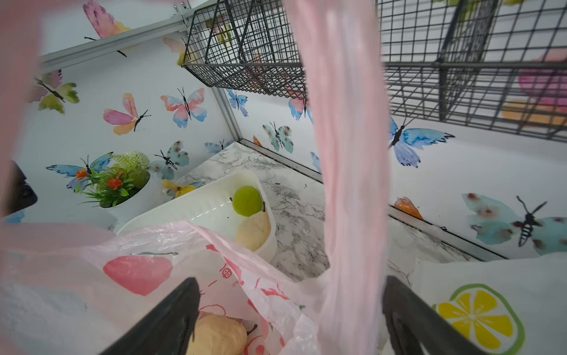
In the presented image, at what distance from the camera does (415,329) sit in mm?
71

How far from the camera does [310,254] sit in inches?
15.28

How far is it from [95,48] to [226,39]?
0.324 m

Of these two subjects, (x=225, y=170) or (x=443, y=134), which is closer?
(x=443, y=134)

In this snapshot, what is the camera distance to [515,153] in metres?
0.249

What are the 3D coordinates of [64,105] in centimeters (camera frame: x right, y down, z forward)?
(-57.4, -17.1, 51.4)

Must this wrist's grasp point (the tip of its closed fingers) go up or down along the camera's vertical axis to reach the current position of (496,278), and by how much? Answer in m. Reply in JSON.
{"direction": "down", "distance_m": 0.049}

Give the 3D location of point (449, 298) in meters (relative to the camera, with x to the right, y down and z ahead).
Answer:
(0.185, 0.128, 0.223)

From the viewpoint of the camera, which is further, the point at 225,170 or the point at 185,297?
the point at 225,170

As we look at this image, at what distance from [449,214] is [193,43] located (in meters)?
0.785

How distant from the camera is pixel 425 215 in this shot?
39.2 cm

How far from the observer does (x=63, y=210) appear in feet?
1.880

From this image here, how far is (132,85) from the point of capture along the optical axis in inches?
23.22

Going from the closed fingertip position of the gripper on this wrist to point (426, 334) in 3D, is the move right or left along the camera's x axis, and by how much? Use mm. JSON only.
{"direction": "right", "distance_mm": 46}

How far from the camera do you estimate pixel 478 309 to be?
0.657ft

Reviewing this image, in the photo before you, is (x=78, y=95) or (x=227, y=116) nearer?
(x=78, y=95)

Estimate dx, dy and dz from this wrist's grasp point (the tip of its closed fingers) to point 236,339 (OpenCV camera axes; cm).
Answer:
(-7.0, 16.8, 18.9)

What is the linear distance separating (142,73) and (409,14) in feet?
2.260

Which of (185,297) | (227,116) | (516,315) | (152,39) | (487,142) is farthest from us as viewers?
(227,116)

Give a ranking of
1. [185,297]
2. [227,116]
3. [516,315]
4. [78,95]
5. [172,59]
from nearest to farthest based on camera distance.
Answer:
1. [185,297]
2. [516,315]
3. [78,95]
4. [172,59]
5. [227,116]

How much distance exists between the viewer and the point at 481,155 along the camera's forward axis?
0.275m

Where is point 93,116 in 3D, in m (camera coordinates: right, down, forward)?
(-0.540, -0.158, 0.556)

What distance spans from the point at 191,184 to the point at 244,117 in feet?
0.954

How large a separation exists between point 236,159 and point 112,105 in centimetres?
37.9

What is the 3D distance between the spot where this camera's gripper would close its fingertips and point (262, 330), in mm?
284

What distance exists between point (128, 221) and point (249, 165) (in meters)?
0.350

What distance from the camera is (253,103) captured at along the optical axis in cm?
64.4
